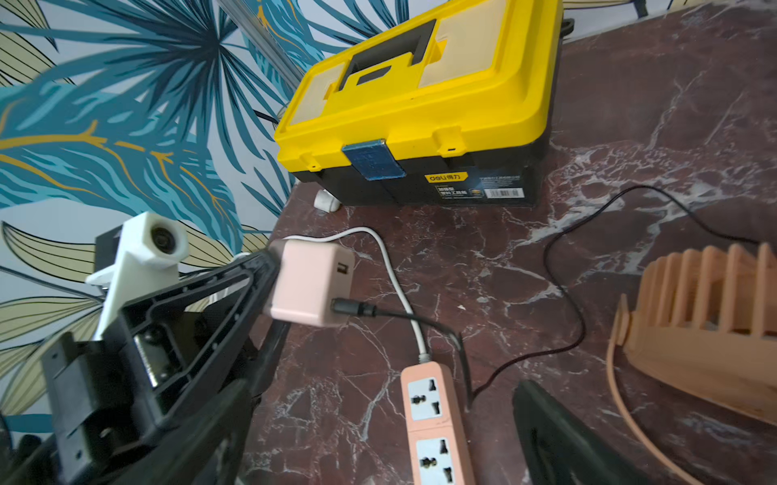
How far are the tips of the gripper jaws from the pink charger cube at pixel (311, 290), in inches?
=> 2.5 inches
